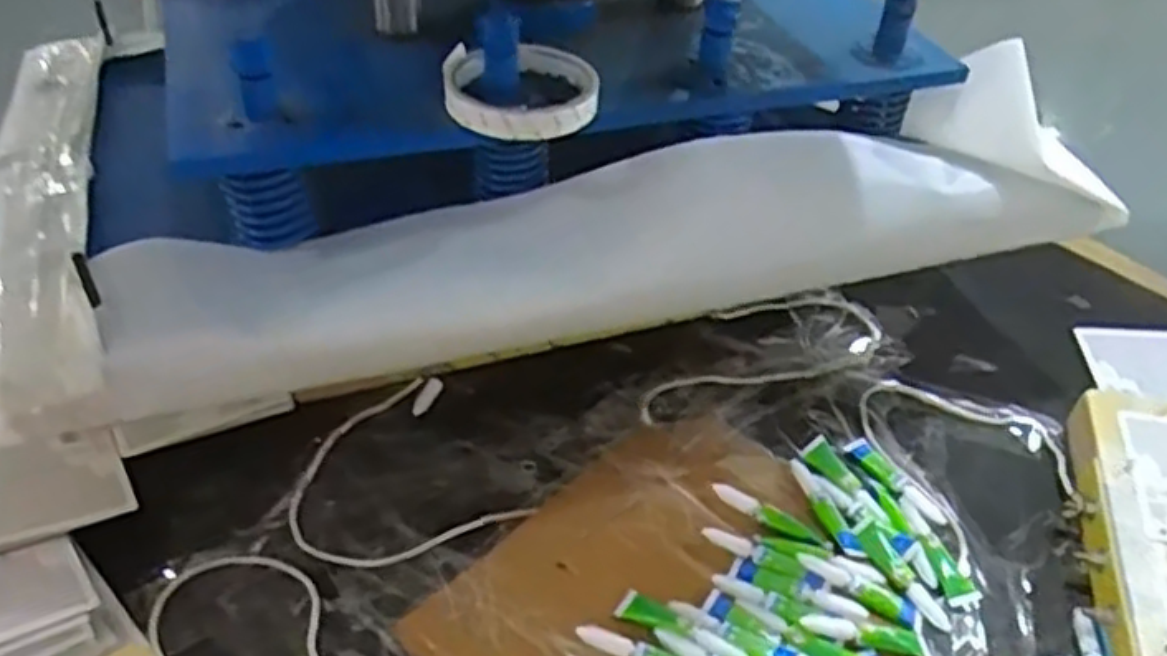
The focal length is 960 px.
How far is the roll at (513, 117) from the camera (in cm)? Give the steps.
Endpoints: (443, 91), (599, 93)
Actual span ≈ 9.2 cm
Apparent span = √((599 − 443)² + (93 − 91)²) = 156 px
Depth = focal length × actual span ÷ apparent span = 960 × 9.2 ÷ 156 = 56.6 cm
